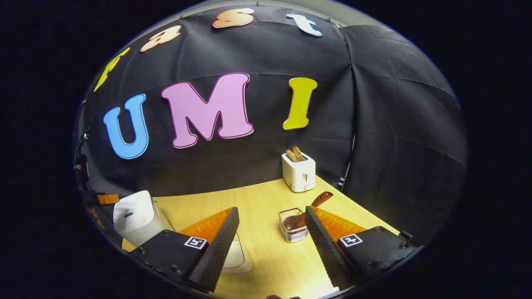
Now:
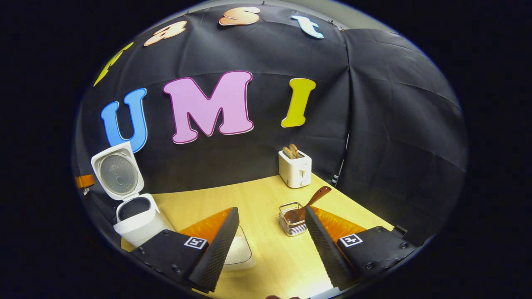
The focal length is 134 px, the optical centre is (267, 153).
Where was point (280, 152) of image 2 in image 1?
[283, 155]
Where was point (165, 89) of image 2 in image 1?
[163, 94]
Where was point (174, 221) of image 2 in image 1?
[176, 223]
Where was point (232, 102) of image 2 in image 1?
[231, 105]
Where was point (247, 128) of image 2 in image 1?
[247, 132]
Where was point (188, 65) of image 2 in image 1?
[184, 70]
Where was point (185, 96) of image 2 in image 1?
[182, 101]
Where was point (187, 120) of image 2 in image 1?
[186, 125]
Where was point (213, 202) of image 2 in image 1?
[215, 206]
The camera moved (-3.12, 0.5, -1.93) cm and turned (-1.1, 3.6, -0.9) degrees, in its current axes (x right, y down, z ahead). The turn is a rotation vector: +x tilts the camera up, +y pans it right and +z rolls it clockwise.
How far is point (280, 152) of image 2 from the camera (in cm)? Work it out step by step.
In image 1: (283, 155)
Lens distortion: small
Corrected for the turn = (283, 155) rotated by (1.1, -3.6, 0.9) degrees = (274, 153)
Disparity in x = 274 − 280 = -6 px, too small to triangulate
Estimated depth ≈ 73.7 cm
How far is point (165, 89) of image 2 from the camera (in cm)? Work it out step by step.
In image 1: (163, 94)
Lens distortion: too large to triangulate
Estimated depth ≈ 34.0 cm
